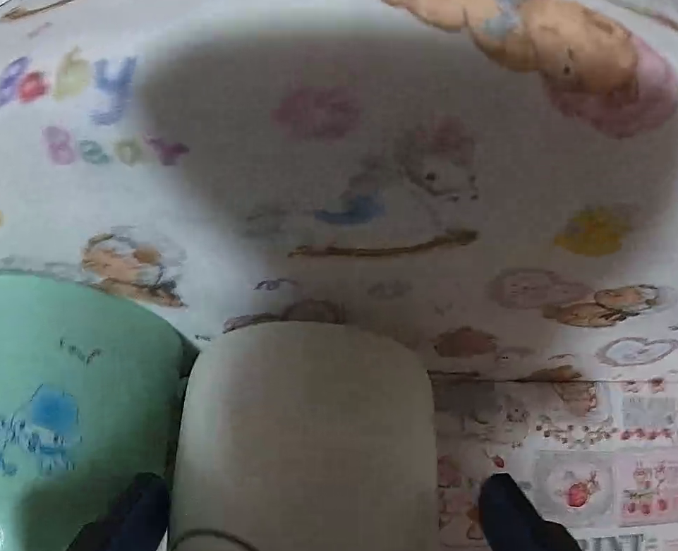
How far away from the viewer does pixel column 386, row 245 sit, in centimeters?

9.2 centimeters or so.

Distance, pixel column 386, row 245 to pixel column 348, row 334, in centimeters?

I'd say 2.7 centimeters.

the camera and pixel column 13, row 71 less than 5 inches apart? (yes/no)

Yes.

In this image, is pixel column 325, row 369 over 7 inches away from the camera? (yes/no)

No.

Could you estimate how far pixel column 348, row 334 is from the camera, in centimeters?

About 10.7 centimeters.

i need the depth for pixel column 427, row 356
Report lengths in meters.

About 0.151 meters from the camera.

